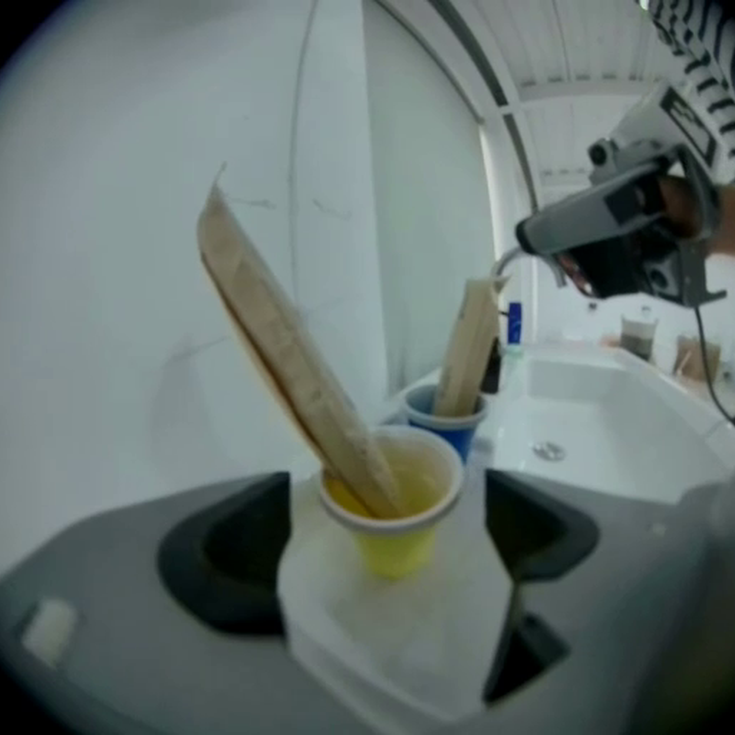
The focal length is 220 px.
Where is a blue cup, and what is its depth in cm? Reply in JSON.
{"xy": [457, 432], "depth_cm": 16.1}
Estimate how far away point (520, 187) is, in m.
1.82
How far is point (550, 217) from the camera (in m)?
0.09
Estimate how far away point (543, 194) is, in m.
2.25
